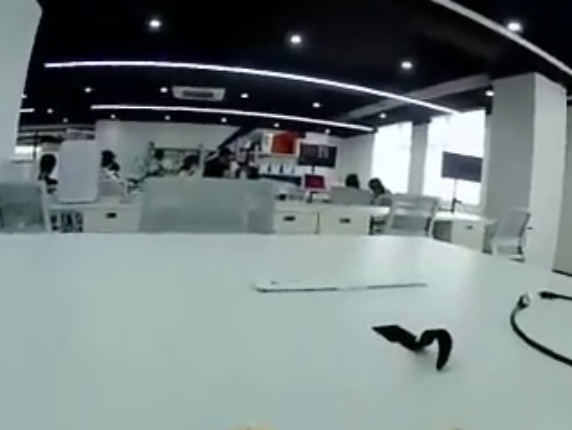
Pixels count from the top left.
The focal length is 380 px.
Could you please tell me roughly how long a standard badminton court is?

A standard badminton court is about 13.4 metres long.

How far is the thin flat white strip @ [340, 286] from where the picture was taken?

Approximately 57.3 cm

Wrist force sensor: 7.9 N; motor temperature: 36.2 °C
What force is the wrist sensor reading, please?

7.9 N.

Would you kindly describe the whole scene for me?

The view looks across a pale tabletop with a few small items on it, towards an open office. Several people are in the background among desks and chairs, with bright windows to the right. The dark ceiling has long strip lights and small round lights.

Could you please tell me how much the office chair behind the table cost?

Sorry, the photo can't show its price.

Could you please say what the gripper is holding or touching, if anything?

Nothing that can be seen.

